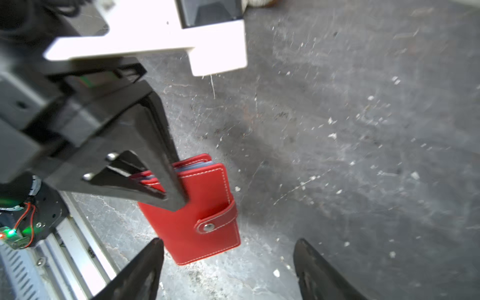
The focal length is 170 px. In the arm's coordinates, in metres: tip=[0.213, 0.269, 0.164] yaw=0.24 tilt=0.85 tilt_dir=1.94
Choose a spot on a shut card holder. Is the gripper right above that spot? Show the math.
Shut card holder: at (182, 228)
Going straight down, the gripper lands at: (239, 234)
Offset right in the image ≈ -0.049 m
Offset up in the image ≈ 0.006 m
Image right, in the arm's axes = (cos(yaw), sin(yaw)) = (cos(0.24), sin(0.24)) = (0.971, 0.238)
Image up, in the arm's axes = (-sin(yaw), cos(yaw)) = (-0.238, 0.971)
Move = offset right · image right + offset up · image up = -0.049 · (0.971, 0.238) + 0.006 · (-0.238, 0.971) = (-0.049, -0.006) m
Goal = tip + move = (0.213, 0.269) + (-0.049, -0.006) = (0.164, 0.263) m
Distance to move = √((-0.049)² + (-0.006)²) = 0.049 m
Lined up (within 0.02 m)? 0.049 ≥ 0.02, so no
